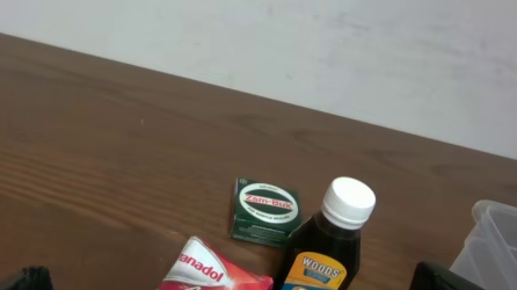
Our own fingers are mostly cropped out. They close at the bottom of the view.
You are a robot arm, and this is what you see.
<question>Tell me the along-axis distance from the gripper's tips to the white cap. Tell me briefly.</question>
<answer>Approximately 122 mm.</answer>
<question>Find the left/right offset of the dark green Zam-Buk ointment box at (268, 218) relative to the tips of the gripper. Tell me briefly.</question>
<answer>From here, 40 mm right.</answer>
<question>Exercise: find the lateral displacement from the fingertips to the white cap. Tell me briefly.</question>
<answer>I'd say 78 mm right.</answer>
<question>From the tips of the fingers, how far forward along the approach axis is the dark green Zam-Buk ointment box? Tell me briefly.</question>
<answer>The dark green Zam-Buk ointment box: 201 mm.</answer>
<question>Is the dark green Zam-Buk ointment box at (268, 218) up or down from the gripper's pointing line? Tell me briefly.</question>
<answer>Shift down.</answer>
